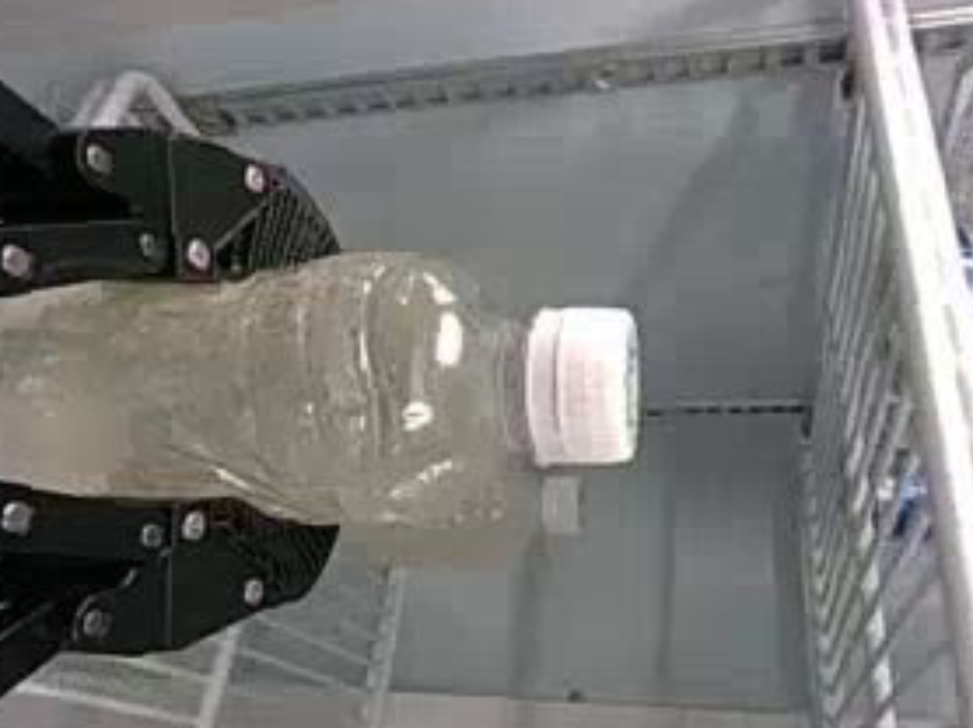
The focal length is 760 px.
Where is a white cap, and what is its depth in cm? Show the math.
Pixel: (586, 341)
Edges: (582, 309), (582, 463)
Size in the image = 463 - 309 = 154 px
Real size ~ 2.9 cm
Distance = focal length * real size / size in the image = 760 * 2.9 / 154 = 14.3 cm
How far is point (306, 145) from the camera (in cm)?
34.0
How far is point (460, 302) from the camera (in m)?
0.139
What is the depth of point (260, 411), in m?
0.131
